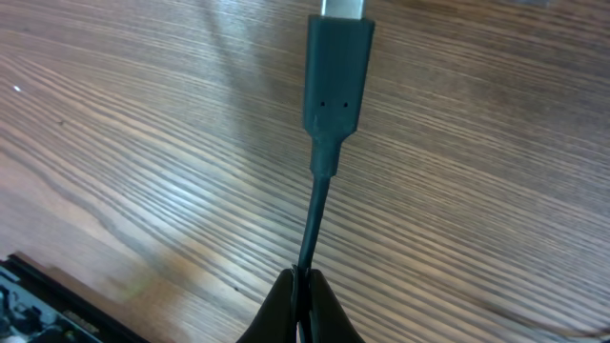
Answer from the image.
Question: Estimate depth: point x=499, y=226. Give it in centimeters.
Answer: 18.5

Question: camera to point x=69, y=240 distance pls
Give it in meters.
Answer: 0.328

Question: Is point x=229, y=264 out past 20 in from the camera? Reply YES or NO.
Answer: NO

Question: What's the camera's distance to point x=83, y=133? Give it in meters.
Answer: 0.291

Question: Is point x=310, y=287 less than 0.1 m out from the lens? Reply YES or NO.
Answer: YES

